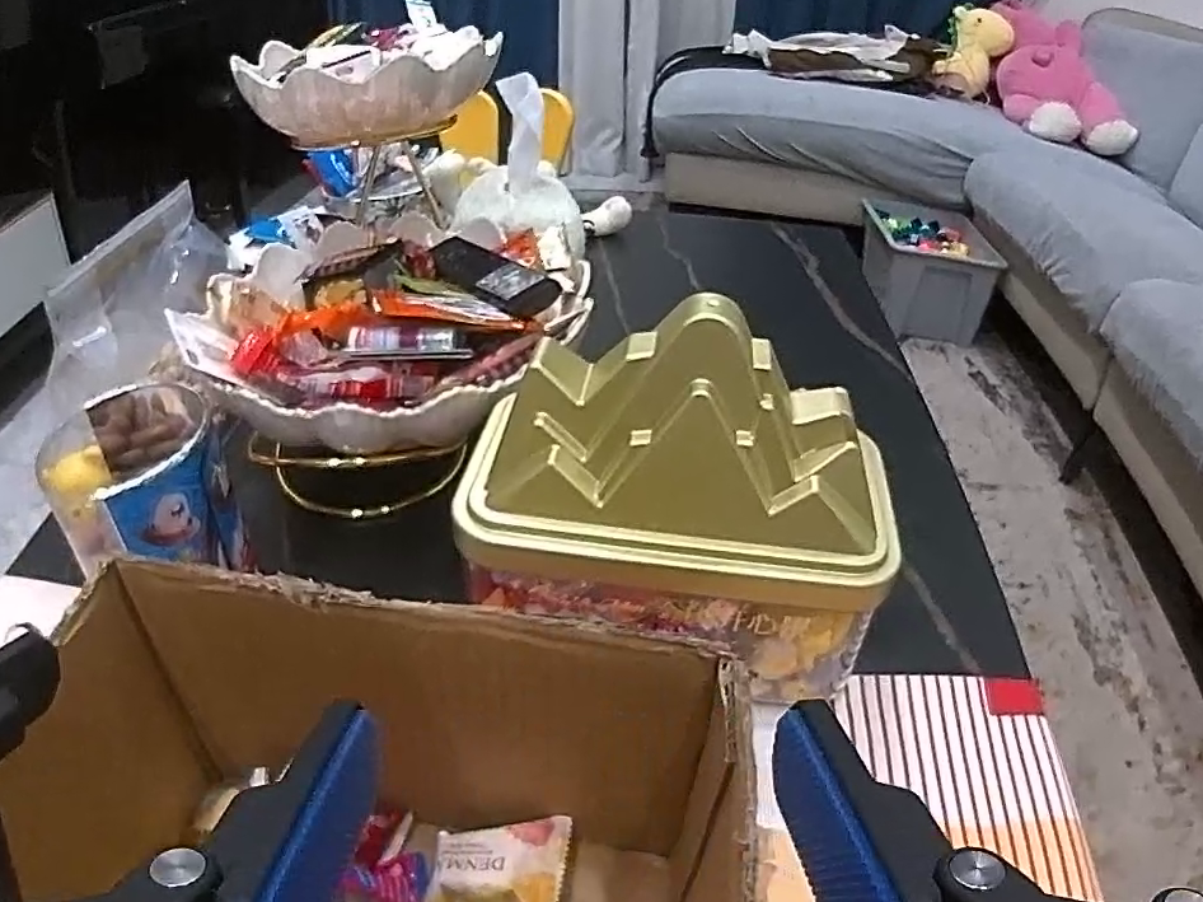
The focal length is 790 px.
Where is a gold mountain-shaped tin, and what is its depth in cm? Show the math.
Pixel: (680, 453)
Opposite edges: (668, 593), (710, 292)
Apparent size = √((710 − 668)² + (593 − 292)²) = 304 px
Real size ≈ 12.9 cm
Depth = focal length × real size ÷ apparent size = 790 × 12.9 ÷ 304 = 33.5 cm
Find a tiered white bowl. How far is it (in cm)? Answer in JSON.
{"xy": [363, 415], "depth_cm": 40.2}
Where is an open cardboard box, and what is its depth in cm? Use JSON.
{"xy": [439, 682], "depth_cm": 25.9}
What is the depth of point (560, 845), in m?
0.294
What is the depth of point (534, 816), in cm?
30.8
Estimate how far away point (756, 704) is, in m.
0.388
